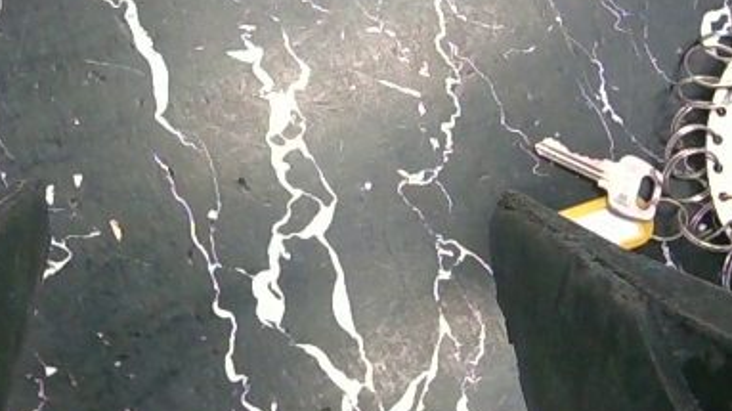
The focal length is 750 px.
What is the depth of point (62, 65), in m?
0.294
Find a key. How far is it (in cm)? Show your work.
Pixel: (629, 182)
Endpoints: (539, 141), (659, 201)
Apparent size = sqrt((659 - 539)**2 + (201 - 141)**2) = 134 px
True size ~ 5.4 cm
Distance = focal length * true size / apparent size = 750 * 5.4 / 134 = 30.2 cm
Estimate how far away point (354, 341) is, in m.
0.285
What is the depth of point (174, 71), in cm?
29.6
